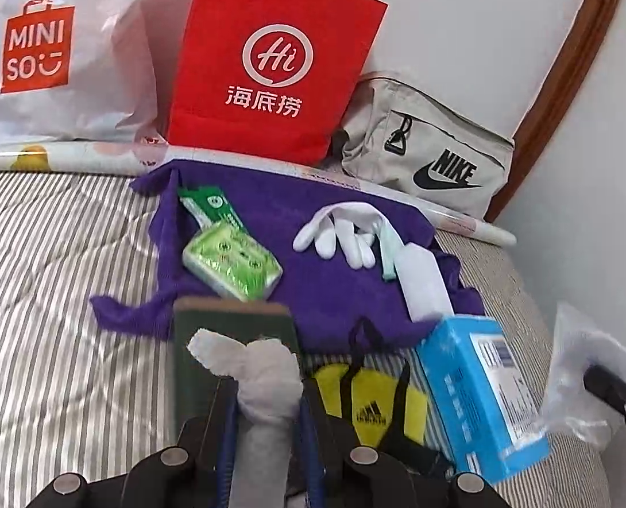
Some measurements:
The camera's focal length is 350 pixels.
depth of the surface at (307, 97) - 43.2cm
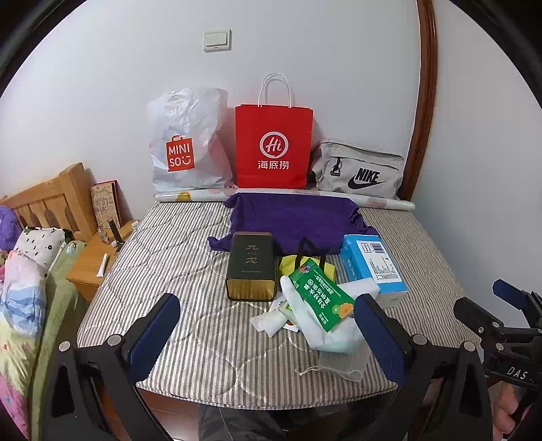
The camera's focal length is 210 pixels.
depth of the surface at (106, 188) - 68.5cm
